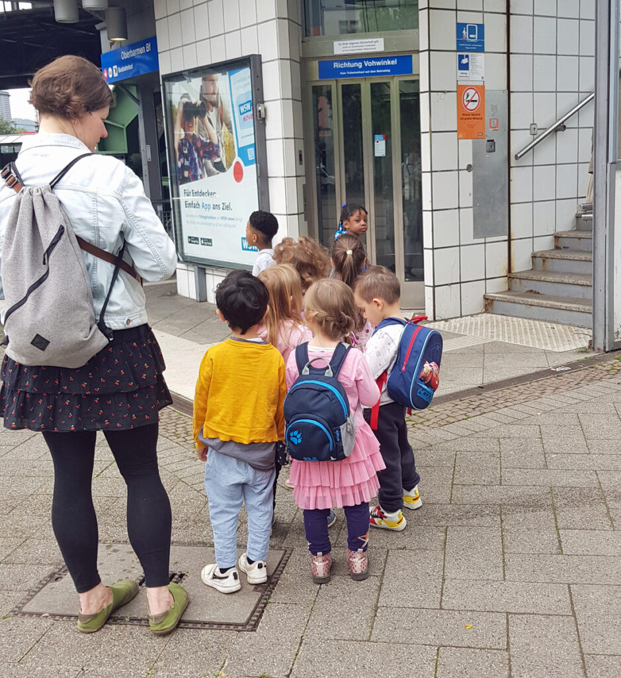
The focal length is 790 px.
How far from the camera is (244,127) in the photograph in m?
8.53

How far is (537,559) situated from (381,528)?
731mm

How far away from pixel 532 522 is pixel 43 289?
8.02ft

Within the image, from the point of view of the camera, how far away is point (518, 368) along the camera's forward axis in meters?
6.36

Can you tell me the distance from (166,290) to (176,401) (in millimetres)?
5287

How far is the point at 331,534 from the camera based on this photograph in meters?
3.71

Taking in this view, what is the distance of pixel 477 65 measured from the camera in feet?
25.6

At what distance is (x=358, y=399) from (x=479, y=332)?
15.4 feet

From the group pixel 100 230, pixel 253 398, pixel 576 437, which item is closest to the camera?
pixel 100 230

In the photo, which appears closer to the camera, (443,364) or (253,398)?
(253,398)

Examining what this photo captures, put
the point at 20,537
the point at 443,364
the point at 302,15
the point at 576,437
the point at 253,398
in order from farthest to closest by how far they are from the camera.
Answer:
the point at 302,15 > the point at 443,364 > the point at 576,437 > the point at 20,537 > the point at 253,398

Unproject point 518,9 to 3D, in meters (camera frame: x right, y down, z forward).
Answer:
(2.10, -3.33, 8.03)

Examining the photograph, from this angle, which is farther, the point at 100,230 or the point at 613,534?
the point at 613,534

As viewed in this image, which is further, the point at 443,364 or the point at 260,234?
the point at 443,364

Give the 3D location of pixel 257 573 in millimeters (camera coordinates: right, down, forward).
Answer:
(-217, 958, 3248)

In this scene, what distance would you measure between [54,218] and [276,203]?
6.02 m

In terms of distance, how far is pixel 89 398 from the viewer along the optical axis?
2.68 meters

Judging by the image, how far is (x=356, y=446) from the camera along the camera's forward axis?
10.5 feet

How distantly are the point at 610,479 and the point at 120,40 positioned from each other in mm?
9881

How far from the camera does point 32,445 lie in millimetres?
5266

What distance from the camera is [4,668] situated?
278cm

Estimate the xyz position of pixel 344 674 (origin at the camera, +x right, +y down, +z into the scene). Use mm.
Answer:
(112, 1111, 2629)

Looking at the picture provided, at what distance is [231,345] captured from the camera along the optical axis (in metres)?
3.09
